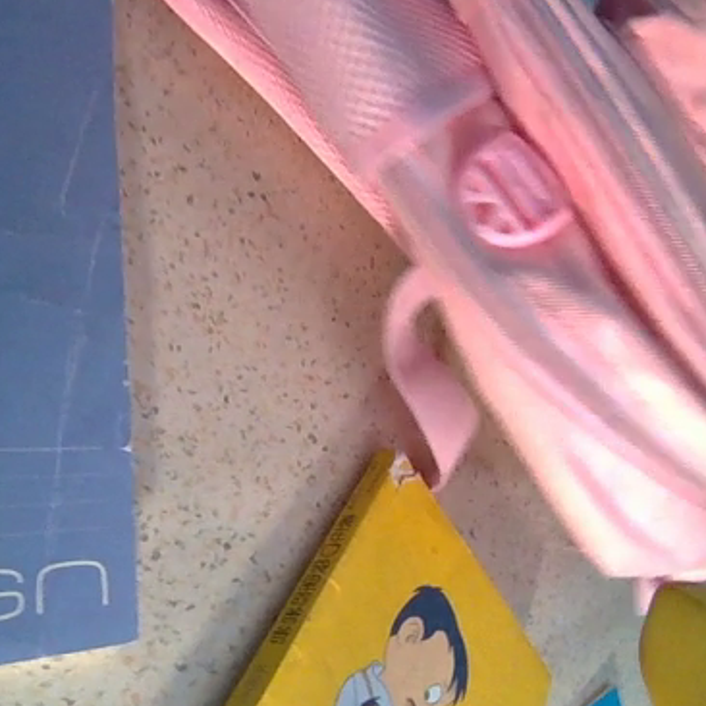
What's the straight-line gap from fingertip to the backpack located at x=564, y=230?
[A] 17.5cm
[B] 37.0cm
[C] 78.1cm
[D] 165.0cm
A
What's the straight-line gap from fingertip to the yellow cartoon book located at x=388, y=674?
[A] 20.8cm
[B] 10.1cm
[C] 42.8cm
A
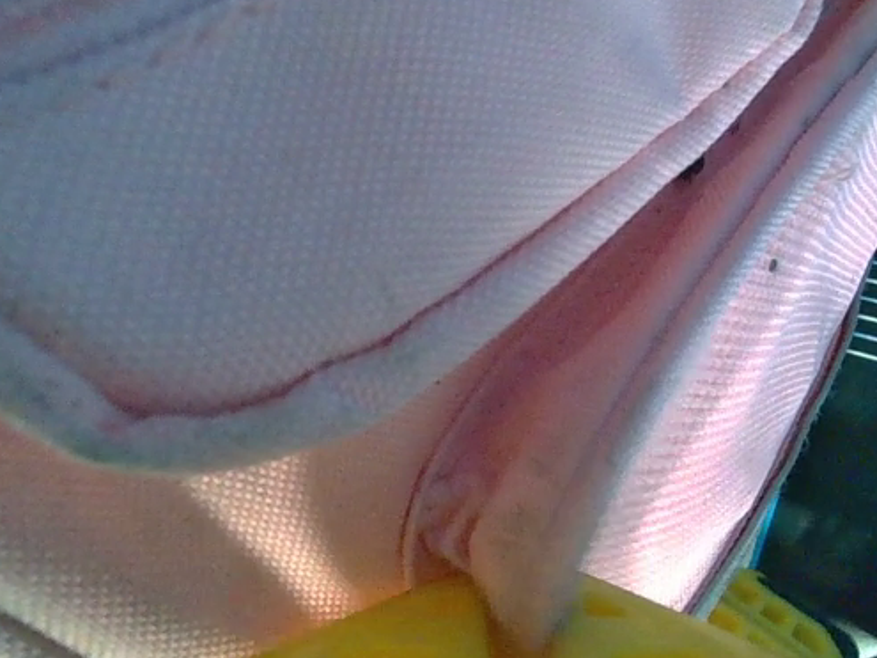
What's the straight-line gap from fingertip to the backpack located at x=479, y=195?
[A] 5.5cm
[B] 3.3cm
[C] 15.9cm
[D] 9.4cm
A
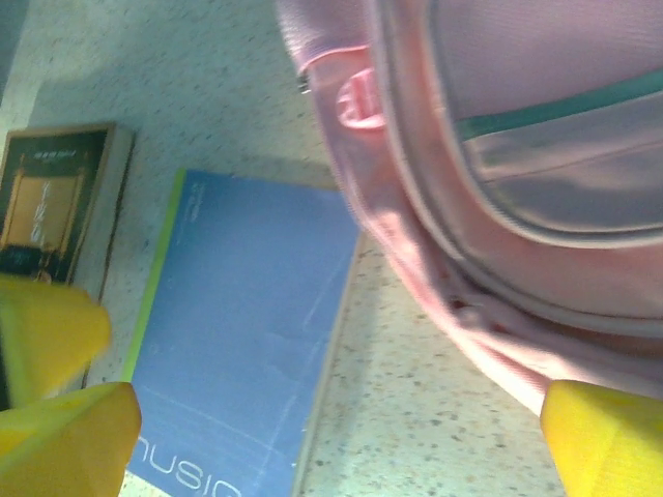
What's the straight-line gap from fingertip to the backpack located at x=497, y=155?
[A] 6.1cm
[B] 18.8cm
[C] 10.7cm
C
